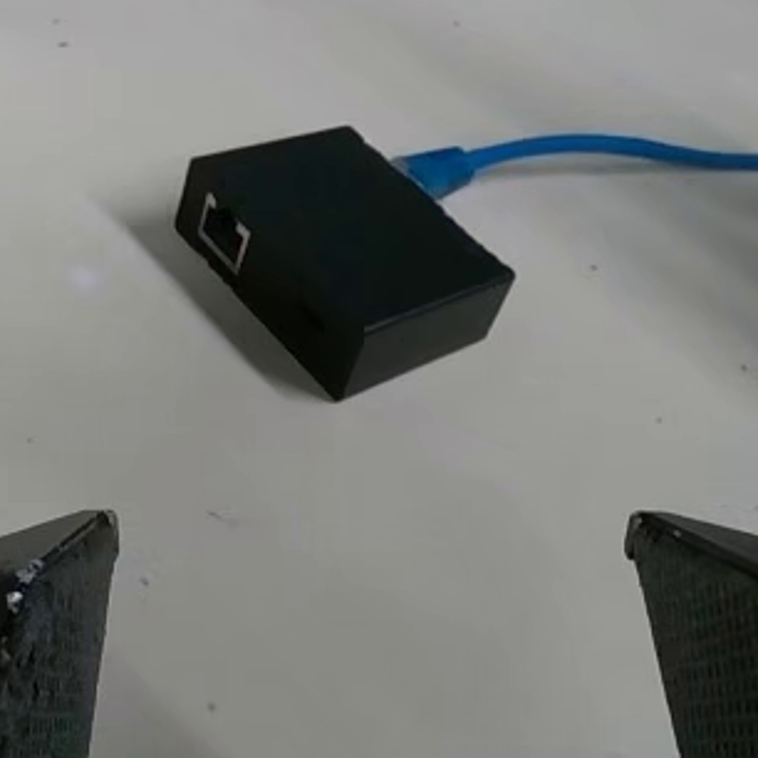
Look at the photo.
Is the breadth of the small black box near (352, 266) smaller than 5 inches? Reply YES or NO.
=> YES
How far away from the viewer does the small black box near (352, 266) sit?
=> Roughly 7.5 inches
